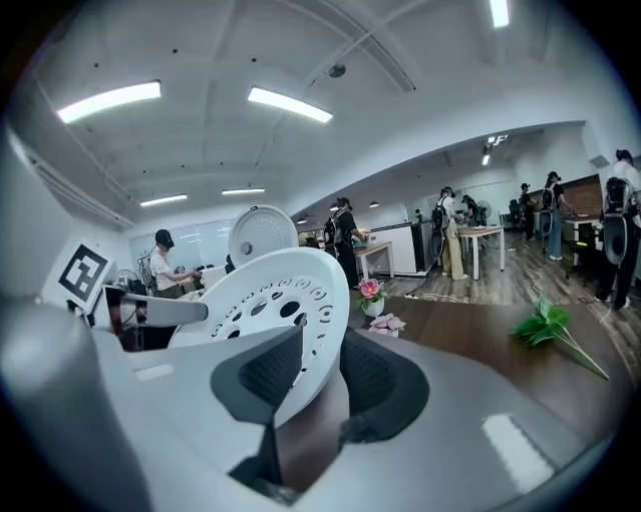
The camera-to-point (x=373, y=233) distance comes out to 2.87 metres.
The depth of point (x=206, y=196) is 4.11 metres.
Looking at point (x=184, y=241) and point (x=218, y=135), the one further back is point (x=184, y=241).
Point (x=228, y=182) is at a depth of 4.30 metres.
